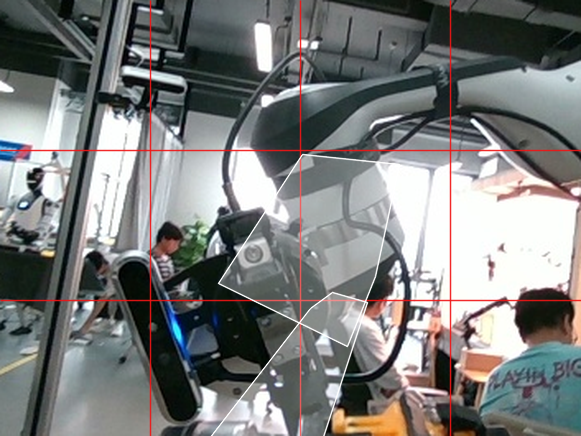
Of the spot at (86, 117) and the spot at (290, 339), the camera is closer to the spot at (290, 339).
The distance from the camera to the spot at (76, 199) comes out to 124.7 centimetres.
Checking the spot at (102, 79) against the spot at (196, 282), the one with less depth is the spot at (196, 282).
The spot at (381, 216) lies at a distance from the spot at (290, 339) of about 18.0 centimetres.
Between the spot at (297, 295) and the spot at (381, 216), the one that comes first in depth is the spot at (297, 295).
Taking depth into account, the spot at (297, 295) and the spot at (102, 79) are 96.2 centimetres apart.
